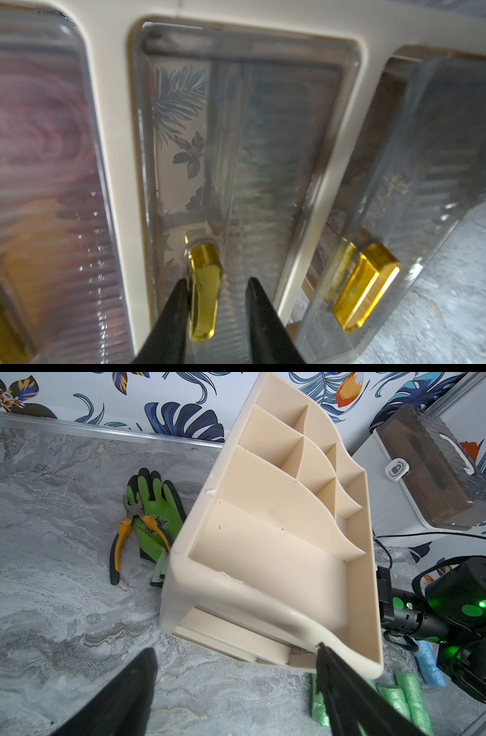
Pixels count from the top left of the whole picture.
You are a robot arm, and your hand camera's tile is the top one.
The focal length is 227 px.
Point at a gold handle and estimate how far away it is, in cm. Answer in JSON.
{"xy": [203, 290], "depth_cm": 8.4}
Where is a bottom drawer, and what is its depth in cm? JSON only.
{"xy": [467, 174], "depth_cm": 10.2}
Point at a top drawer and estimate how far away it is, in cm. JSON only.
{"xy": [10, 132], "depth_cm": 5.7}
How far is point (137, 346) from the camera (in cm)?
9.7
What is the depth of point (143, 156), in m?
0.065
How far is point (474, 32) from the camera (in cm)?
7.2
